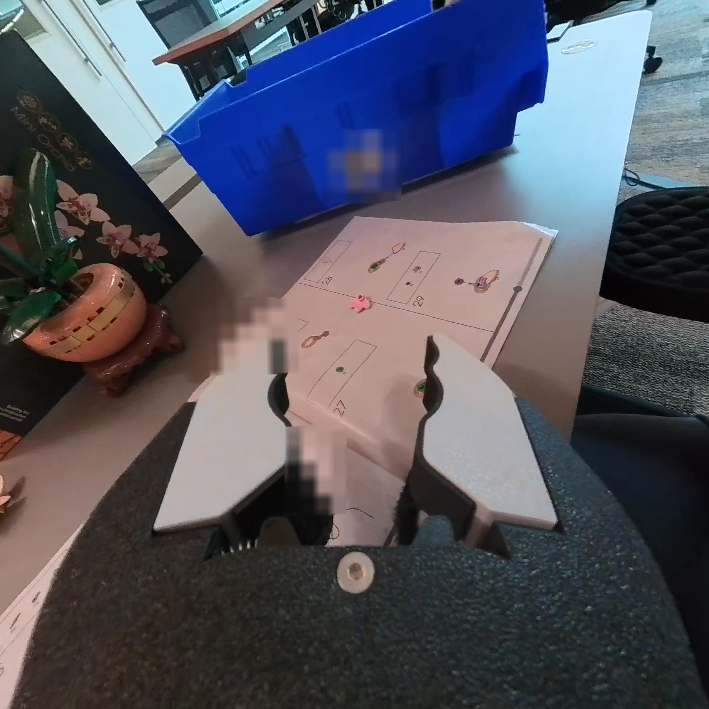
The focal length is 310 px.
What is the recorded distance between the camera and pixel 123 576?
2.09 inches

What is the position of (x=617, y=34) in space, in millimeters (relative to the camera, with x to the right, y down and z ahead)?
(309, -377, 367)

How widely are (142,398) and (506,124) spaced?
14.98 inches

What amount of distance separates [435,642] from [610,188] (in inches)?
11.74

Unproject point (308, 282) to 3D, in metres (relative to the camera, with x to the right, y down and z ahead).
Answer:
(-0.041, -0.064, 0.274)

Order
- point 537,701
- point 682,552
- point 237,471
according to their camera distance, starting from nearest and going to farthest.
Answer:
point 537,701
point 237,471
point 682,552

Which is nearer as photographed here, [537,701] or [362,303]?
[537,701]

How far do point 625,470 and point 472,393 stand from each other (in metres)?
0.20

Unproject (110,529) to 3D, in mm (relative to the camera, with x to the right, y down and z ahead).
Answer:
(-47, 34, 60)

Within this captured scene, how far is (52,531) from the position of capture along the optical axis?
0.20m

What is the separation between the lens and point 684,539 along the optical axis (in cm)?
17.7

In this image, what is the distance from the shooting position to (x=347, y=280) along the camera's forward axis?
259 millimetres

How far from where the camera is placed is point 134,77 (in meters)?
3.79

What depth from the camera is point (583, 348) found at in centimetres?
16.3

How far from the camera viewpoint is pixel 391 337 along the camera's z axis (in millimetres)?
208

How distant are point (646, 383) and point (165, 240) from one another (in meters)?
1.08

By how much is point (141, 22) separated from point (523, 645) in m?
6.01

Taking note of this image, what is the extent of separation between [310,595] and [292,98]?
30.7 cm

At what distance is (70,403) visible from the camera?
278 millimetres

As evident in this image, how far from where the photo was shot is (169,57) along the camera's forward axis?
1.98 metres

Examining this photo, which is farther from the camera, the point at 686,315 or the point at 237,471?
the point at 686,315

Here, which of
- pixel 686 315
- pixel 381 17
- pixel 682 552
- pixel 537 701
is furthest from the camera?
pixel 381 17

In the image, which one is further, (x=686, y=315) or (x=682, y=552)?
(x=686, y=315)
